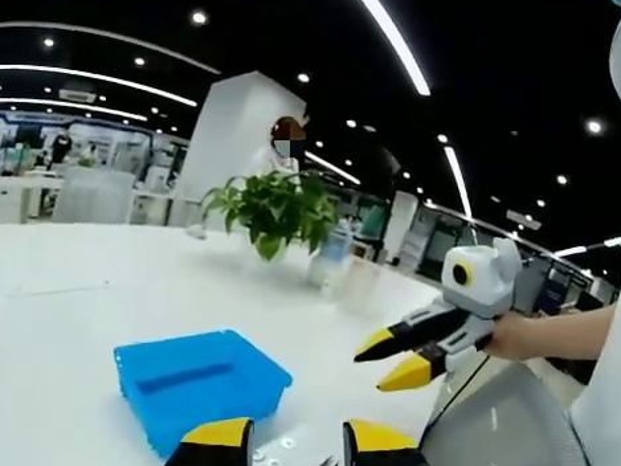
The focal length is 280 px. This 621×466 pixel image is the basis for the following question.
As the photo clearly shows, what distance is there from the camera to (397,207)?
546.6cm

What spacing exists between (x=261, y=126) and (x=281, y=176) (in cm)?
258.9

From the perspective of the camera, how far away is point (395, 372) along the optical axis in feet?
0.72

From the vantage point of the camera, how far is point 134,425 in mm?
182

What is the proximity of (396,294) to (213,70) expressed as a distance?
3747 millimetres

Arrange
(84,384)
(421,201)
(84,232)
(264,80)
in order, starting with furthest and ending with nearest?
(421,201) → (264,80) → (84,232) → (84,384)

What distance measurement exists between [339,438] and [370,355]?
0.11 metres

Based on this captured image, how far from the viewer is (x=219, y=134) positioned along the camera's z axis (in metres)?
3.10

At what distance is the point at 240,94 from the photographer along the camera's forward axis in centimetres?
301.0

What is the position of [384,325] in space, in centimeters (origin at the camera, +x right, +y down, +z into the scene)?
(20.2, 24.2, 70.4)

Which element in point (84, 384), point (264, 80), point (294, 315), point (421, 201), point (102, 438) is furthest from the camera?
point (421, 201)

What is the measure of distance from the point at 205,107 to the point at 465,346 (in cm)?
403.6

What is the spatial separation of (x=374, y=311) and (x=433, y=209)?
5.09m

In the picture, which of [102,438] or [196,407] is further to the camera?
[196,407]

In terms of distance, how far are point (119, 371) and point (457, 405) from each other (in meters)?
0.42

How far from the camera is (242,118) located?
9.587 feet

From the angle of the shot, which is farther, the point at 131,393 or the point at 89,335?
the point at 89,335

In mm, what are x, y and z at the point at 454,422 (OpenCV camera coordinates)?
(199, 240, 272)

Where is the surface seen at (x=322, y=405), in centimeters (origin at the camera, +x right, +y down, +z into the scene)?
(1.7, 22.2, 31.2)

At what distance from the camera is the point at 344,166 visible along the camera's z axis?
4.90 metres

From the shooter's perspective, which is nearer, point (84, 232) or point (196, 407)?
point (196, 407)

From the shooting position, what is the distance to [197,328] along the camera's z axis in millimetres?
412

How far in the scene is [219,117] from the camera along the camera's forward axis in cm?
318.1
